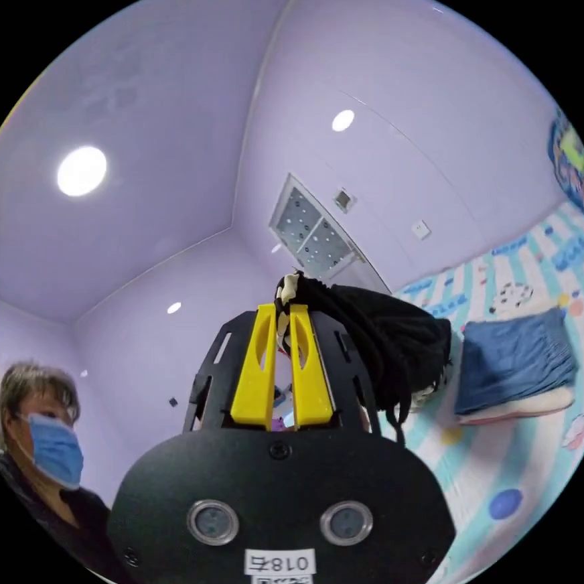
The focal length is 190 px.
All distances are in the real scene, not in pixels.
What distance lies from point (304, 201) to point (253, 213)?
1.107m

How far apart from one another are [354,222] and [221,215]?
7.682 feet

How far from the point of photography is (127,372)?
2072 mm

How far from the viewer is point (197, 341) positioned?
2.622 m

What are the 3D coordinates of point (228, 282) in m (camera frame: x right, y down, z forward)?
(-1.070, -0.165, 3.095)

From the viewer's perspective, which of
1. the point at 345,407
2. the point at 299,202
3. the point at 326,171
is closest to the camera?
the point at 345,407

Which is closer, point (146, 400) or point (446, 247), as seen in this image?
point (446, 247)

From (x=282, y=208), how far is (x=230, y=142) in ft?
3.470

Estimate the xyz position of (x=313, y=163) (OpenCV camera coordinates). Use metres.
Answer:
(0.200, -1.151, 1.478)

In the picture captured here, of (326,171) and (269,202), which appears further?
(269,202)

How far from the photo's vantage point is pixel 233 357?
0.253 feet

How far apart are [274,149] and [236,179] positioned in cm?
98.2

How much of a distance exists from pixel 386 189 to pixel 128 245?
3.057 metres

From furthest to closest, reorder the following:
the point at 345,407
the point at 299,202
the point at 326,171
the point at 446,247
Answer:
the point at 299,202
the point at 326,171
the point at 446,247
the point at 345,407

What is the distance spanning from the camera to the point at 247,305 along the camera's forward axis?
306.2cm

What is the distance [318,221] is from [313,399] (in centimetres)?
199.4

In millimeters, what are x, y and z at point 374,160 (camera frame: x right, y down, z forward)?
(587, -947, 1108)

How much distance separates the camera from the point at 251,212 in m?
2.690

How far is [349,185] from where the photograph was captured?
1.384m

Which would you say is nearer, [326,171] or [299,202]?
[326,171]

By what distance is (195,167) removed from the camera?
1810 mm

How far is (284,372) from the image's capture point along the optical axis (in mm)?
2800

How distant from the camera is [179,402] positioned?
220.2 cm
